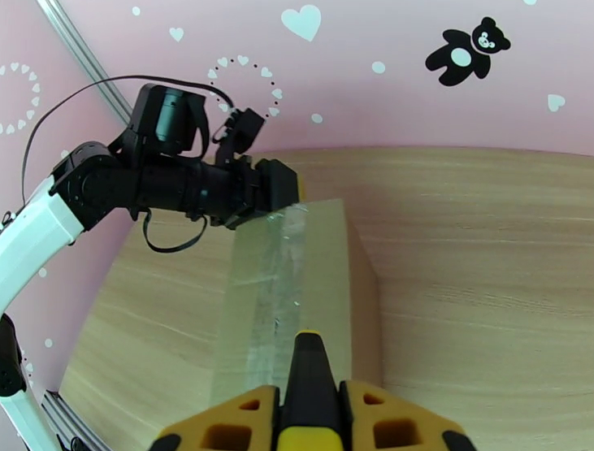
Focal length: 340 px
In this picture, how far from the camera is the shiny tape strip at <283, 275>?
12.6 inches
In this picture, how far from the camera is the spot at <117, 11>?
21.2 inches
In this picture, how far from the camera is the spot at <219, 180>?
13.9 inches
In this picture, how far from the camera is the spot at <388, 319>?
16.8 inches
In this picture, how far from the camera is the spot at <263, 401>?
3.0 inches
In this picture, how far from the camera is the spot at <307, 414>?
2.7 inches
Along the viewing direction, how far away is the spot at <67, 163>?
10.6 inches
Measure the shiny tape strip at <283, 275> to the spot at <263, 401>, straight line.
9.5 inches
